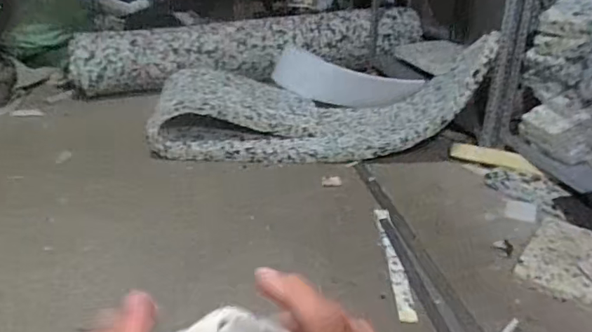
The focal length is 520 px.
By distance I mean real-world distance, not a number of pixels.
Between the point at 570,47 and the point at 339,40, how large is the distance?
1280 mm

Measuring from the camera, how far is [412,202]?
1574mm

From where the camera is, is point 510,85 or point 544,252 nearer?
point 544,252

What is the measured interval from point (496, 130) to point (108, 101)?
1641 mm

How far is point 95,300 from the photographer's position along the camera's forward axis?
119.5 centimetres

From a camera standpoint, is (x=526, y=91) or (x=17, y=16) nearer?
(x=526, y=91)

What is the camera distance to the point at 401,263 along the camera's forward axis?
1.282m

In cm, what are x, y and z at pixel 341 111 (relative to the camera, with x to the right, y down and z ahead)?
(18.6, -22.4, 212.6)

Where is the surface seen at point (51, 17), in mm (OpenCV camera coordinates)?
(-1165, -711, 2461)

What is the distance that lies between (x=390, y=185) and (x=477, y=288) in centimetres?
51.1

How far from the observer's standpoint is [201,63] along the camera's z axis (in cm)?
230.3

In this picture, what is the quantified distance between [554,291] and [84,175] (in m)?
1.464

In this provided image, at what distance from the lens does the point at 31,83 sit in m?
2.465

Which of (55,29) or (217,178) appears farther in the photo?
(55,29)

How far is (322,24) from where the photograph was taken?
2.478 m

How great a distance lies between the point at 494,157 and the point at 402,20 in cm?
113.1

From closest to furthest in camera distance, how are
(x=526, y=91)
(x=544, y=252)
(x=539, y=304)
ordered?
(x=539, y=304) → (x=544, y=252) → (x=526, y=91)

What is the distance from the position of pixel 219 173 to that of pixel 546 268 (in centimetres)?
101.2

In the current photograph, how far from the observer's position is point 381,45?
2.580 m

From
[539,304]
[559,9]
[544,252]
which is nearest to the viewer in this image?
[539,304]

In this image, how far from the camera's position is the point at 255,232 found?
4.918 ft

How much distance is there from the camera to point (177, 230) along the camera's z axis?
1498mm

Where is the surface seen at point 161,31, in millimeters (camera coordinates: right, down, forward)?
(-606, -606, 2329)
